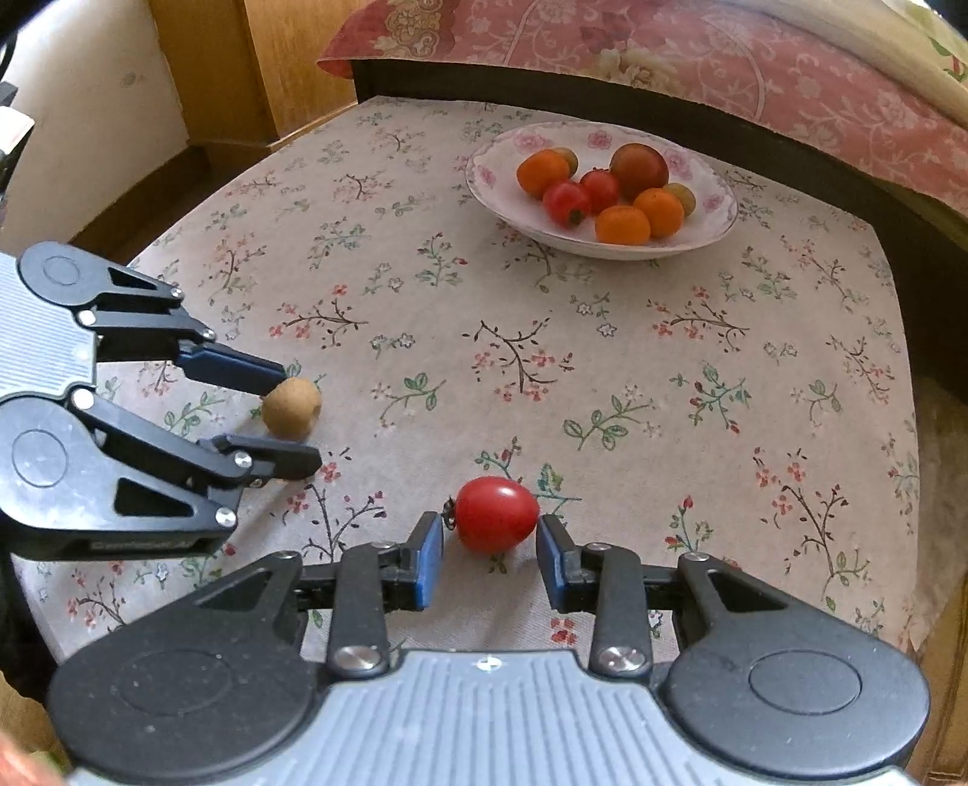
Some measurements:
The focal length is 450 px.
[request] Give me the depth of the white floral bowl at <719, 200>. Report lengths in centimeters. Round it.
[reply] Approximately 25 cm.
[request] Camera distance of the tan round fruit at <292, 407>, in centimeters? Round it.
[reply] The tan round fruit at <292, 407> sits about 19 cm away.
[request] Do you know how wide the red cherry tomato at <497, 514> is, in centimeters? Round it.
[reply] 3 cm wide.
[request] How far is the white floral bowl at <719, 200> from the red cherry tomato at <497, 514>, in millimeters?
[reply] Roughly 260 mm in a straight line.
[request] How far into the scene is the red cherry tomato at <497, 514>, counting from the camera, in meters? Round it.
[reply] The red cherry tomato at <497, 514> sits about 0.14 m away.
